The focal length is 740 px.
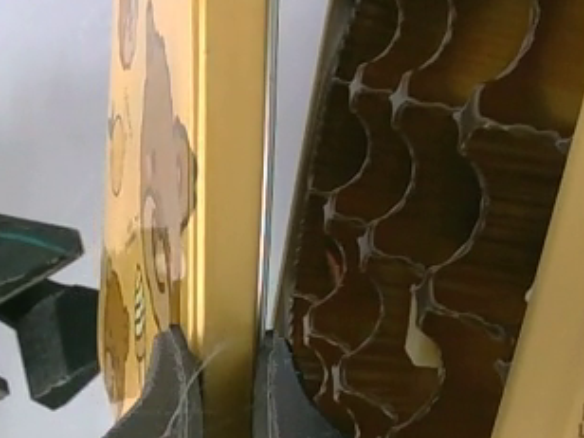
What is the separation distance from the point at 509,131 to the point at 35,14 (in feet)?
1.203

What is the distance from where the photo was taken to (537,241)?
6.73 inches

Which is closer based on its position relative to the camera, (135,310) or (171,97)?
(171,97)

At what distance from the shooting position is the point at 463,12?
0.691ft

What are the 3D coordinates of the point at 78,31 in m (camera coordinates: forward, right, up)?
(0.456, -0.132, 0.116)

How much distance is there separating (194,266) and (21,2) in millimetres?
380

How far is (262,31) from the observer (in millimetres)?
114

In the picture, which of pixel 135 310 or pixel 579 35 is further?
pixel 135 310

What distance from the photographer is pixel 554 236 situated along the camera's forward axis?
0.126 metres

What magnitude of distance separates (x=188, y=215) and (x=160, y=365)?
2.5 centimetres

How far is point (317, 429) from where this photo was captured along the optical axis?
0.092 m

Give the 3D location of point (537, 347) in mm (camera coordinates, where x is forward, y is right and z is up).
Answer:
(130, 42, -22)

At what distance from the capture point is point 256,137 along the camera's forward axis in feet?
0.385

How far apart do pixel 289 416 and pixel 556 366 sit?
5.9cm

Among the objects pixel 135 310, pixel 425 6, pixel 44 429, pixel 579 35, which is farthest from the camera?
pixel 44 429

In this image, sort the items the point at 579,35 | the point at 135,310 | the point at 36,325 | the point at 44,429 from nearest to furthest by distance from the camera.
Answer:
the point at 579,35
the point at 135,310
the point at 36,325
the point at 44,429

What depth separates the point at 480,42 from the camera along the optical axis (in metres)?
0.211

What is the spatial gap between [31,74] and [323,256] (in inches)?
10.40

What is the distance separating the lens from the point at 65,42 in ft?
1.500

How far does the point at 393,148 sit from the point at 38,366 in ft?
0.704

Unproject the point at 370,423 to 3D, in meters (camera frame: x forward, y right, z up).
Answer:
(0.212, 0.022, -0.059)

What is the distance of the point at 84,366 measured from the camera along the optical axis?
1.144 ft
